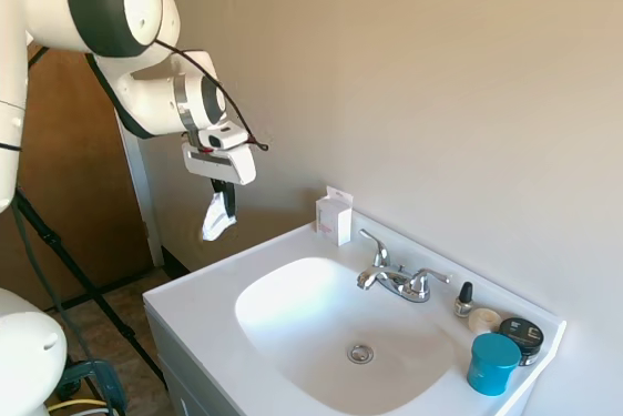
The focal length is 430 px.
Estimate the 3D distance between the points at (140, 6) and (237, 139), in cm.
47.6
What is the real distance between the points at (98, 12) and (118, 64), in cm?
25.0
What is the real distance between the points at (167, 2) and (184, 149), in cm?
45.1
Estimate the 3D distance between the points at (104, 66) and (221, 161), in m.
0.32
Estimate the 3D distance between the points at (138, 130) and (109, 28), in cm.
41.9
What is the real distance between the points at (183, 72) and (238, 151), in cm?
17.0
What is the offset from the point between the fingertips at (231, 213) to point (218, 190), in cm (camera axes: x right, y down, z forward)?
-1.8, -4.8, -3.7
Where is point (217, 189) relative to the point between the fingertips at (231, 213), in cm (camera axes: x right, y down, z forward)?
-2.0, -5.1, -3.7
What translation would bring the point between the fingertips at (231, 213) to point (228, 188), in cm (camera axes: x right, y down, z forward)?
0.8, -5.1, -4.9
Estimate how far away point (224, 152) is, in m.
0.86
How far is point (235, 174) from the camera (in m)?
0.89
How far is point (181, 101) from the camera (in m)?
0.74
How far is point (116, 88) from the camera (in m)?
0.65
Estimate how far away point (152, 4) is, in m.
0.40
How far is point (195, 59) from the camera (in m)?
0.79
